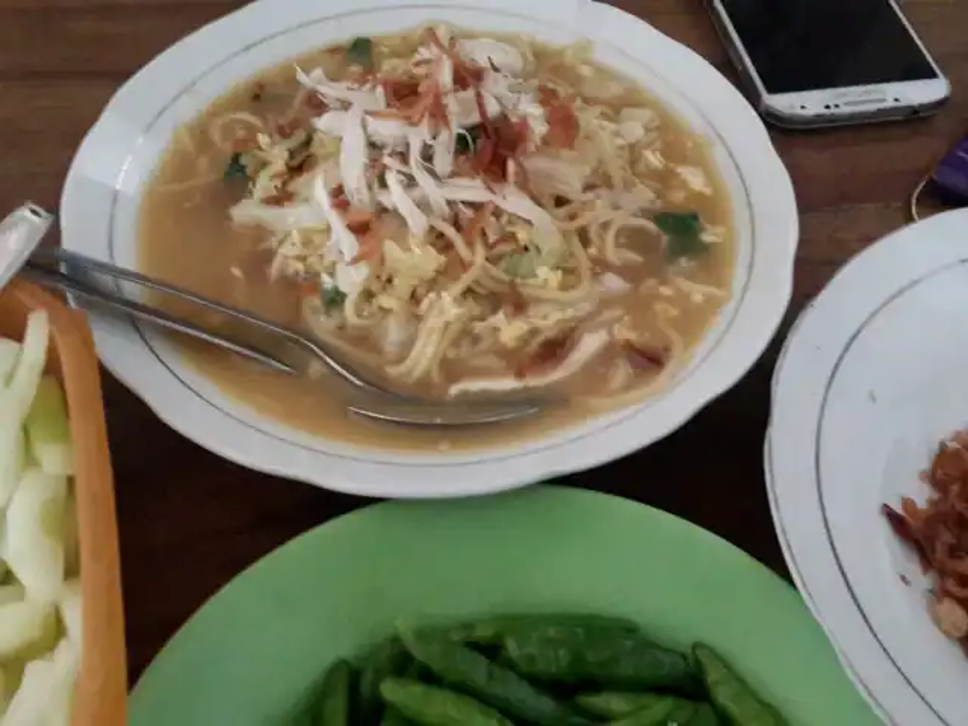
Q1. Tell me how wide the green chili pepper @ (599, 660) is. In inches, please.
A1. 0.5 inches

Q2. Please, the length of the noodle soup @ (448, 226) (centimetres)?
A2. 18.7 centimetres

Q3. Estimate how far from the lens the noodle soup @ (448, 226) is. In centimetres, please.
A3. 49.8 centimetres

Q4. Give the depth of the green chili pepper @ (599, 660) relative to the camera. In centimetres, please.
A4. 41.8 centimetres

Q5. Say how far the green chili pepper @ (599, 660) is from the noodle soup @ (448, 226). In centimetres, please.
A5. 15.2 centimetres

